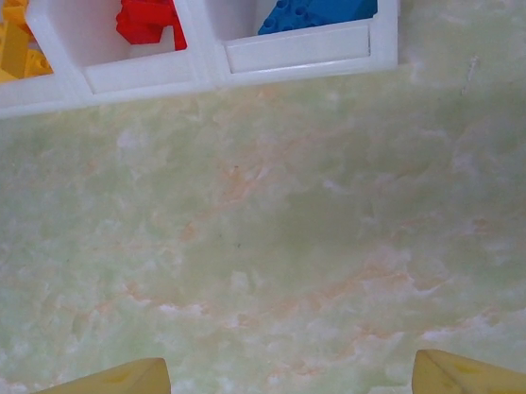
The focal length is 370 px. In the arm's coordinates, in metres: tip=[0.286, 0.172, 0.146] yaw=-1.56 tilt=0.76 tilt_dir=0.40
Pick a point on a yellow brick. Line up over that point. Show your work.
Yellow brick: pixel (4, 42)
Spot straight below the gripper: (368, 342)
Error right in the picture ≈ -0.271 m
Error up in the picture ≈ 0.245 m
Picture right, in the arm's axes = (cos(yaw), sin(yaw)) = (cos(-1.56), sin(-1.56)) = (0.011, -1.000)
Picture up, in the arm's axes = (-sin(yaw), cos(yaw)) = (1.000, 0.011)
Move = error right * picture right + error up * picture up = -0.271 * (0.011, -1.000) + 0.245 * (1.000, 0.011) = (0.242, 0.274) m
New position = tip + move = (0.286, 0.172) + (0.242, 0.274) = (0.528, 0.446) m
Length of the move = sqrt(0.242^2 + 0.274^2) = 0.366 m
Lined up to begin with (within 0.02 m)? 0.366 >= 0.02, so no
